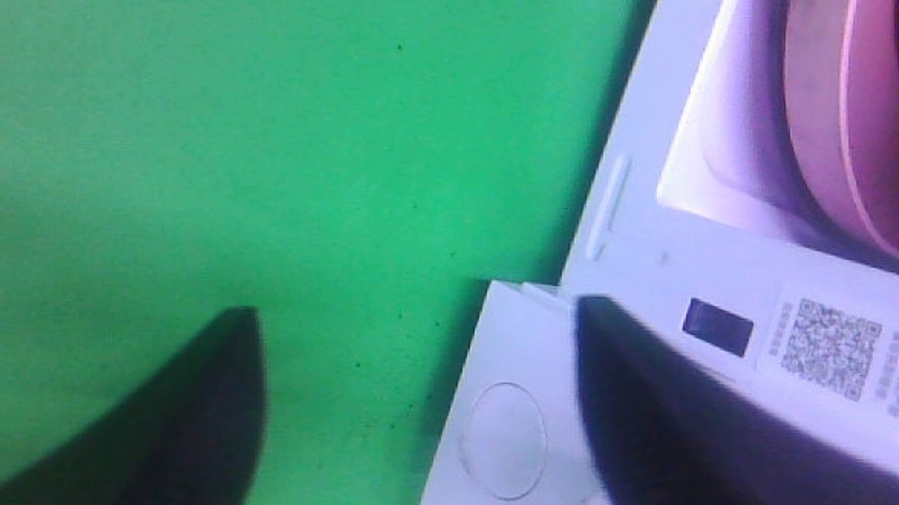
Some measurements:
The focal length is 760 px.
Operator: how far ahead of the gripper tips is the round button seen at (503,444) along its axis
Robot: 8.7 centimetres
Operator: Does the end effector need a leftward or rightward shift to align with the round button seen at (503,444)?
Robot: Right
